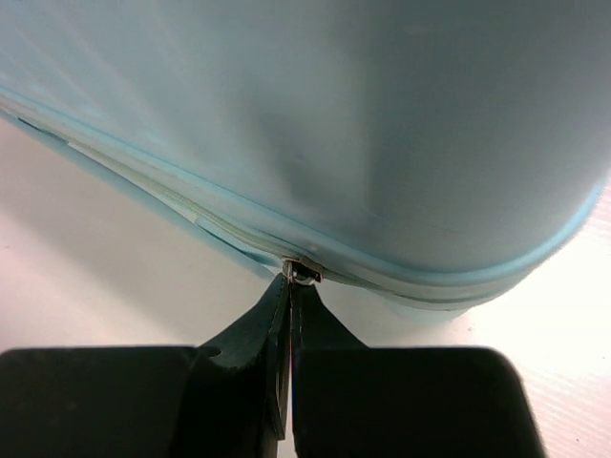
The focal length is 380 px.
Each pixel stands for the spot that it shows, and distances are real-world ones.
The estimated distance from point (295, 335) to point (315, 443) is 60mm.
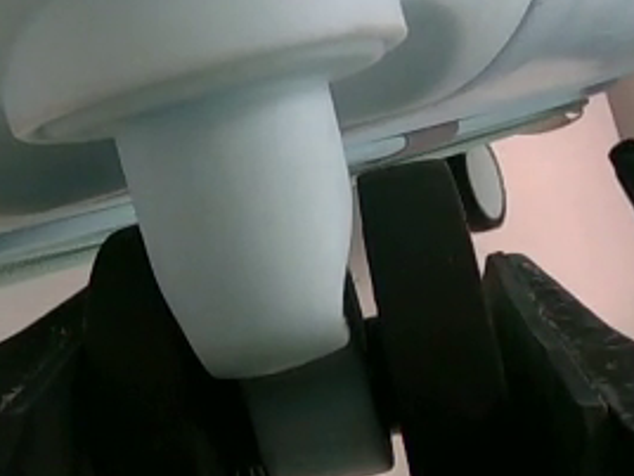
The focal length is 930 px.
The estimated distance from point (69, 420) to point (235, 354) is 20mm.
